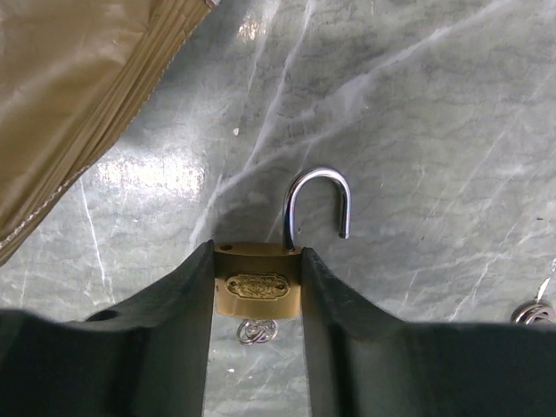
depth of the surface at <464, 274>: 6.6 in.
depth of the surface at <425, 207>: 6.0 in.
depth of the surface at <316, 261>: 4.7 in.
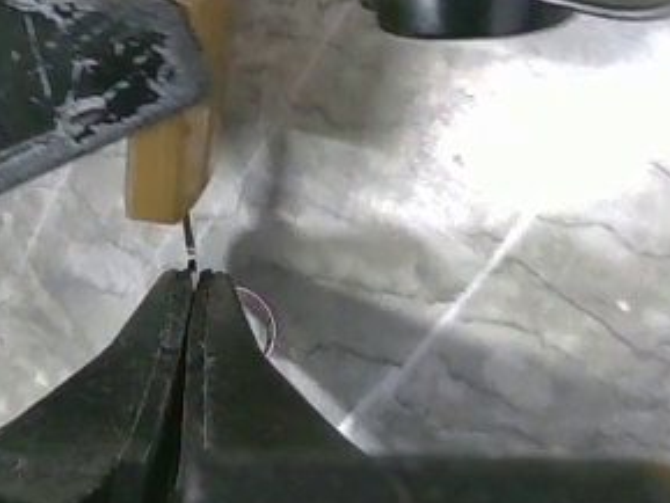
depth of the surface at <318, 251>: 5.7 in.
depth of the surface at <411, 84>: 5.0 in.
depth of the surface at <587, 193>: 4.5 in.
